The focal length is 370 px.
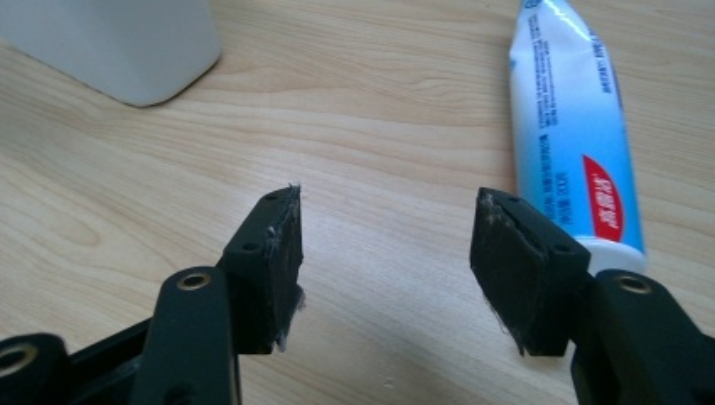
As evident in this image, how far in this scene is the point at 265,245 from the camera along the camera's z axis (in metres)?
0.074

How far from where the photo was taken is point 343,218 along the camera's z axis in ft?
0.537

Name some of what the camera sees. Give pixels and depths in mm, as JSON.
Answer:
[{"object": "tube", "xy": [575, 125], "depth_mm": 146}]

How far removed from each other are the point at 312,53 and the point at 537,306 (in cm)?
20.5

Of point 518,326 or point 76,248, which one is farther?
point 76,248

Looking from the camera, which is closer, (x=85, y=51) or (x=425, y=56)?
(x=85, y=51)

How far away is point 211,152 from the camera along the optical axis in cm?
18.6

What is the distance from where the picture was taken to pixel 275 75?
21.9cm

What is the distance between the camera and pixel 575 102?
15.5 cm

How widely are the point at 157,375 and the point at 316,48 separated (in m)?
0.221

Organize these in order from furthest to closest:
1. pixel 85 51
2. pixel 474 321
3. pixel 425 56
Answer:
pixel 425 56
pixel 85 51
pixel 474 321

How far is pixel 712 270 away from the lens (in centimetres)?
14.8

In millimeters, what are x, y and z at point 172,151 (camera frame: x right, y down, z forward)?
(-94, -26, 187)

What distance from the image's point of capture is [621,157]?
135 mm

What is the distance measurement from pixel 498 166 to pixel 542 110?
3.2 cm

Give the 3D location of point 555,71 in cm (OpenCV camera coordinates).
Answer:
(9.5, -6.2, 17.3)

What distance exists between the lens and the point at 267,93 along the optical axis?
0.688 feet

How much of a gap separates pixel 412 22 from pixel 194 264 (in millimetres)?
206
